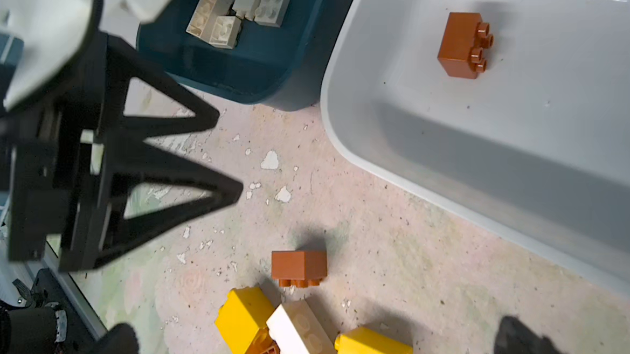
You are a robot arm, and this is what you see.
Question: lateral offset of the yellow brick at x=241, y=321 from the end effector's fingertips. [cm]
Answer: 5.0 centimetres to the left

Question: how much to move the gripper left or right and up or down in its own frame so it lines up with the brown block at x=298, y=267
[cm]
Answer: 0.5 centimetres to the left and 11.6 centimetres down

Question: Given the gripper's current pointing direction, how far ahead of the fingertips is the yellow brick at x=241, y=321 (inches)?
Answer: roughly 5.1 inches

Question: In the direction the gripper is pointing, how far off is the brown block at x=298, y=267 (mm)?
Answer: roughly 135 millimetres

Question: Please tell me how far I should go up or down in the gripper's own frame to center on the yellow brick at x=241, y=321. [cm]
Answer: 16.2 centimetres down

